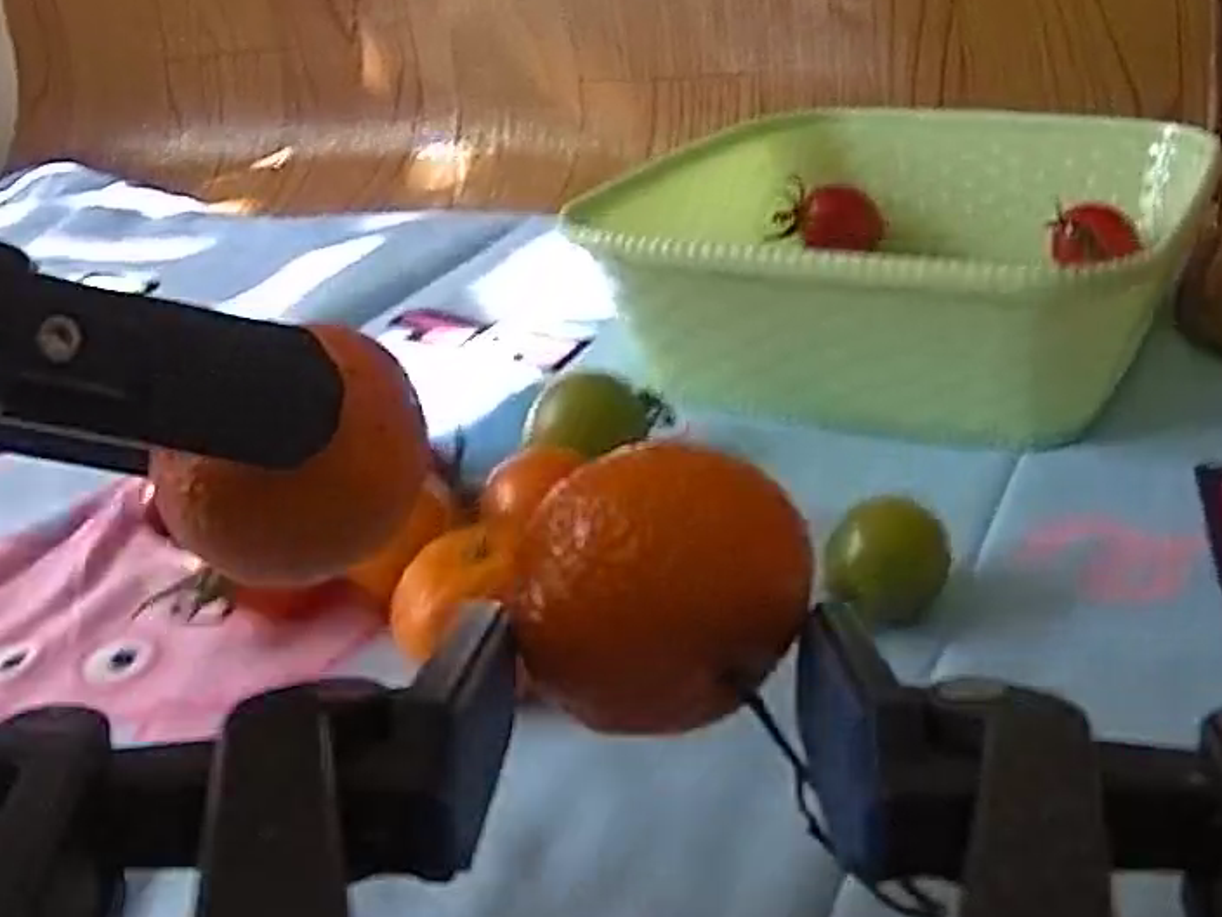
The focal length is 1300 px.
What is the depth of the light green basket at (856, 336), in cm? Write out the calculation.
Physical size ~ 15.1 cm
Edge pixels: (595, 258), (1172, 290)
Apparent size = sqrt((1172 - 595)**2 + (290 - 258)**2) = 578 px
Distance = focal length * physical size / apparent size = 1300 * 15.1 / 578 = 34.0 cm
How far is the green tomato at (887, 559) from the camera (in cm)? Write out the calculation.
Physical size ~ 2.6 cm
Edge pixels: (838, 521), (938, 600)
Apparent size = sqrt((938 - 838)**2 + (600 - 521)**2) = 127 px
Distance = focal length * physical size / apparent size = 1300 * 2.6 / 127 = 26.6 cm
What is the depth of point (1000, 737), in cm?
9.2
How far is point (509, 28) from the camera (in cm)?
59.1
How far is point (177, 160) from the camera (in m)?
0.710
